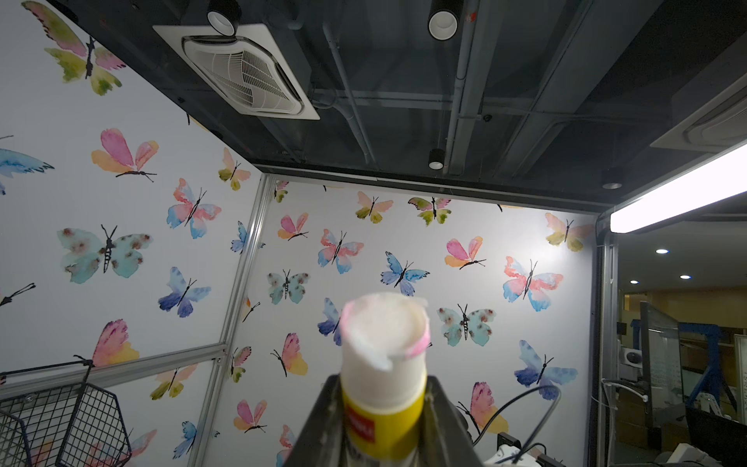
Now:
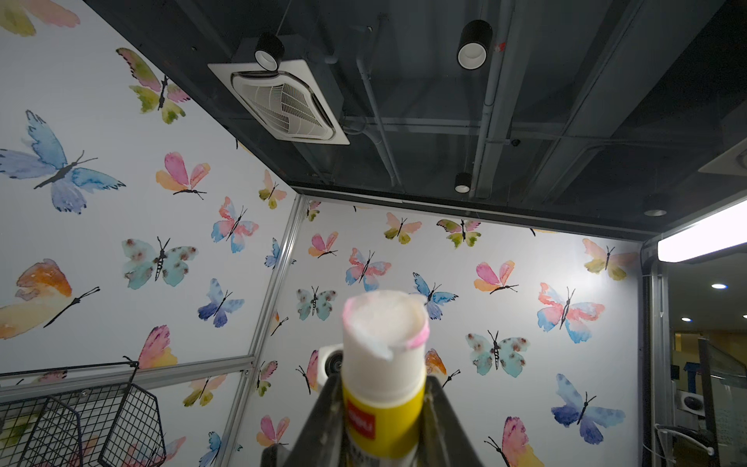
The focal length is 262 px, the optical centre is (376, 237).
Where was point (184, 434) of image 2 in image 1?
[155, 426]
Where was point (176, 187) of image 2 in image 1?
[118, 169]
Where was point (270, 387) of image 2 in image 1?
[244, 372]
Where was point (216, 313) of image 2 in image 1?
[179, 303]
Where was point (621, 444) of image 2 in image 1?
[573, 398]
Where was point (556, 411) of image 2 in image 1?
[518, 374]
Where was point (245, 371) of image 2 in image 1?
[217, 359]
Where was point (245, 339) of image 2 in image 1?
[215, 327]
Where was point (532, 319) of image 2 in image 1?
[498, 291]
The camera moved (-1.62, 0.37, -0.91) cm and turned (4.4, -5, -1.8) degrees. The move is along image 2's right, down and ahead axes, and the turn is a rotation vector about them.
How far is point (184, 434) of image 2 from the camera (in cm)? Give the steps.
Same point in image 1: (155, 426)
Lens distortion: small, but non-square pixels can throw off triangulation
Estimated depth ≈ 69.0 cm
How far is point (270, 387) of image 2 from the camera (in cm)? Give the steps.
Same point in image 1: (244, 372)
Lens distortion: small, but non-square pixels can throw off triangulation
Estimated depth ≈ 83.9 cm
